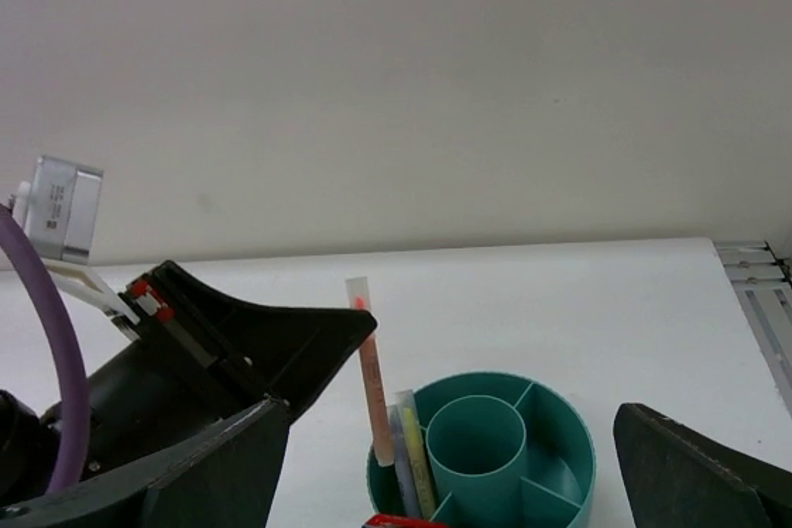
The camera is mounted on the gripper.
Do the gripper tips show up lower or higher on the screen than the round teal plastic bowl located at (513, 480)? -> higher
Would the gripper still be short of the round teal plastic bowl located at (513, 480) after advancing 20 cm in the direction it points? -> no
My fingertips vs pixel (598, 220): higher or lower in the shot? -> lower
